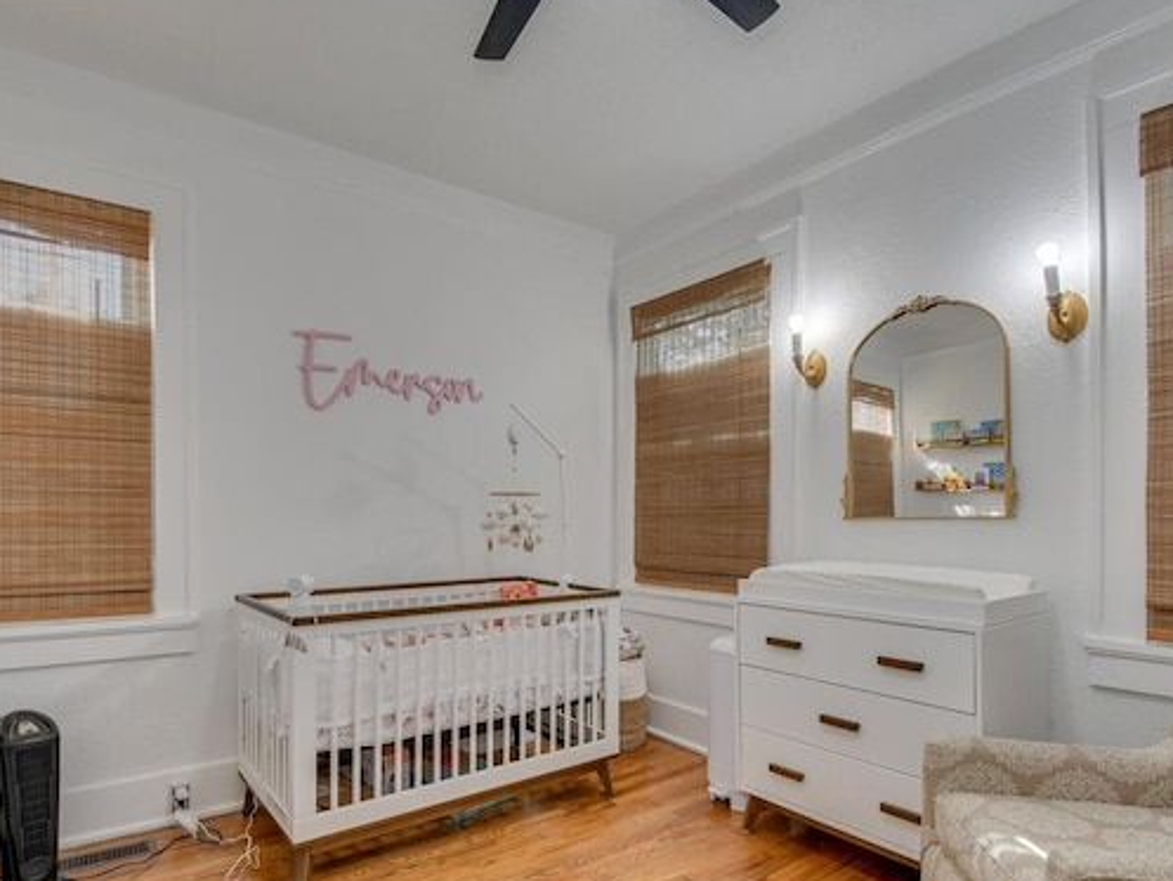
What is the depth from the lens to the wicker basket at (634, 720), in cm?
323.4
